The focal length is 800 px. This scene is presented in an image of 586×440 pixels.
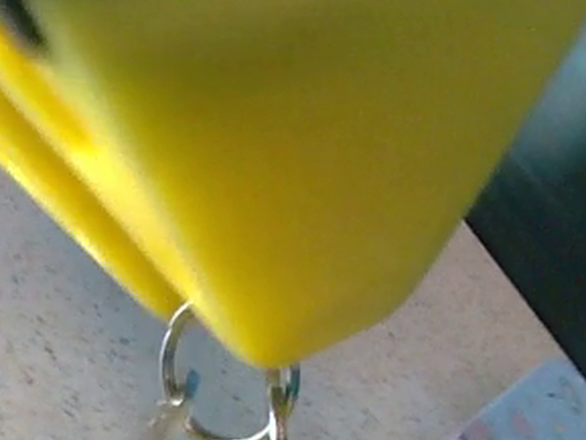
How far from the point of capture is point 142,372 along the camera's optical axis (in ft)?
1.228

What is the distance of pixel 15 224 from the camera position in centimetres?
39.0

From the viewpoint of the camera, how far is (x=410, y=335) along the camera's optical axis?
1.661ft

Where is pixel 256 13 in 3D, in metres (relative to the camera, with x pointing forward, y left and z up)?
(0.033, 0.002, 0.008)

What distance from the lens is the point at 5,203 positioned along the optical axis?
1.292 ft

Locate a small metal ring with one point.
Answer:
[224, 436]

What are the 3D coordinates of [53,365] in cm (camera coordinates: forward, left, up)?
(34.9, 10.7, -6.5)

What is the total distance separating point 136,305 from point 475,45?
37.4cm

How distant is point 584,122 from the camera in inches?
22.87

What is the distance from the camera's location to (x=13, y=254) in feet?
1.237

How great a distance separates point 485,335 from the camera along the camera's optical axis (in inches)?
21.76

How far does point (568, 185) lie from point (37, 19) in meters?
0.601

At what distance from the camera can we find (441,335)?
20.64 inches

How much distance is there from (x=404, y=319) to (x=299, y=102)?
1.595ft
